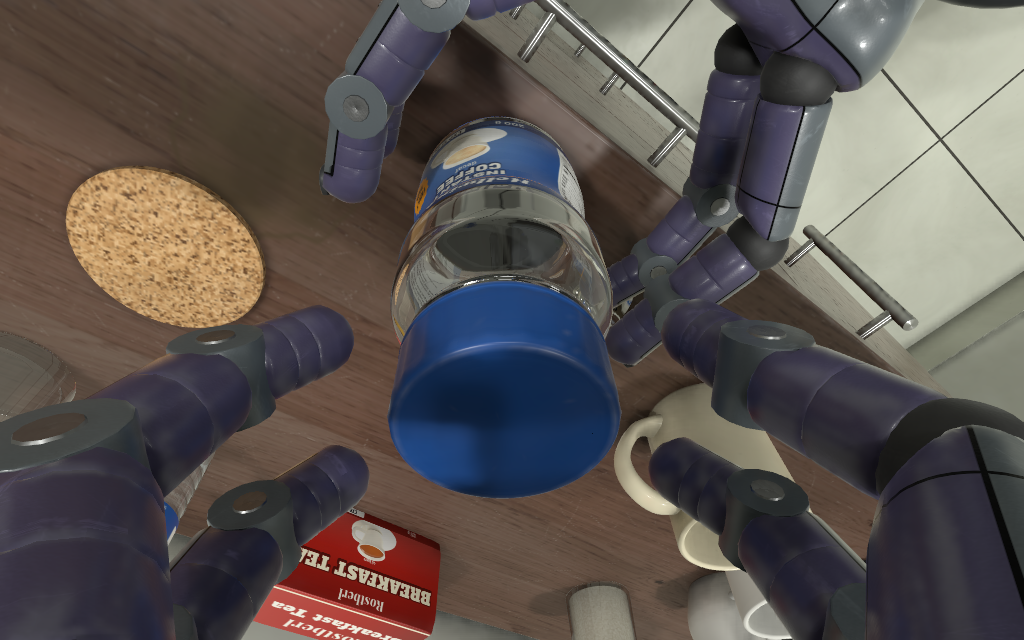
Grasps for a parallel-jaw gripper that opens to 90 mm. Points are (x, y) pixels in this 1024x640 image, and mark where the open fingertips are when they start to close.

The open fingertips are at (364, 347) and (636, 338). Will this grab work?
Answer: Yes

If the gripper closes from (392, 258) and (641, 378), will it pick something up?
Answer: Yes

